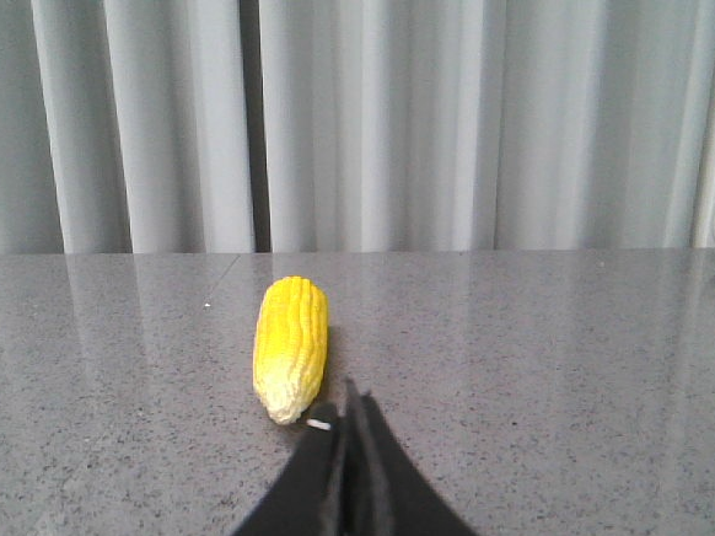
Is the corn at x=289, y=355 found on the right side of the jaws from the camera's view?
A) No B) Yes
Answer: A) No
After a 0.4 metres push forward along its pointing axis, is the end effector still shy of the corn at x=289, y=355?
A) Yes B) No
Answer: B) No
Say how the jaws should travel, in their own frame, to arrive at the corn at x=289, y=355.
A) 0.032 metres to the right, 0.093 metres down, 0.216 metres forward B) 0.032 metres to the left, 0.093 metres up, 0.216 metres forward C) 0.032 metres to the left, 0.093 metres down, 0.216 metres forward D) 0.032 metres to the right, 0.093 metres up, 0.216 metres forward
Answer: C) 0.032 metres to the left, 0.093 metres down, 0.216 metres forward
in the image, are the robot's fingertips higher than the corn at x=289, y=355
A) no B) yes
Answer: A) no
